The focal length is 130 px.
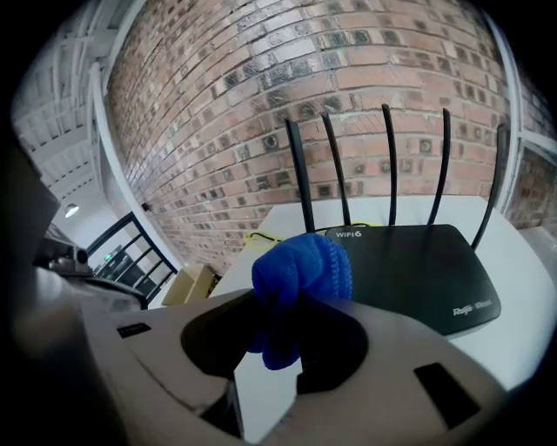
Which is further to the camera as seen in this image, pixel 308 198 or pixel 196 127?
pixel 196 127

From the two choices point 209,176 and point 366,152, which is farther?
point 209,176

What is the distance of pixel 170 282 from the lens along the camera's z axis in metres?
1.190

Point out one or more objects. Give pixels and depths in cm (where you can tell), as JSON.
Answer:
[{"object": "cloth", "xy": [302, 278], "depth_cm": 8.6}, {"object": "router", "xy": [410, 265]}]

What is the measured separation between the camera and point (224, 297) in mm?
81

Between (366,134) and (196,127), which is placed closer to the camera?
(366,134)

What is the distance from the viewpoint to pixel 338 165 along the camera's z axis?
0.606 ft

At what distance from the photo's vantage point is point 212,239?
2.787 feet

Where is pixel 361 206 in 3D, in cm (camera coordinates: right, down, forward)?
(24.3, -4.9, 34.5)

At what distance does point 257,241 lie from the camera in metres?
0.337

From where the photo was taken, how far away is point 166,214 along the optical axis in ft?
3.088

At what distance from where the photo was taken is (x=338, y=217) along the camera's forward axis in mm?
334

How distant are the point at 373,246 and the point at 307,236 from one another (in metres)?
0.133

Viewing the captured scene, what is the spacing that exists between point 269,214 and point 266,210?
9.8cm

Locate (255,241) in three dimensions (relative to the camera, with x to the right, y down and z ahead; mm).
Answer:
(-60, 49, 339)

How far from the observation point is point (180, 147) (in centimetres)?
50.1

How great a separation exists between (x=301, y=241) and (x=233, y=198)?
0.528 metres

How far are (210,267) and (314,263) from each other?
1367mm
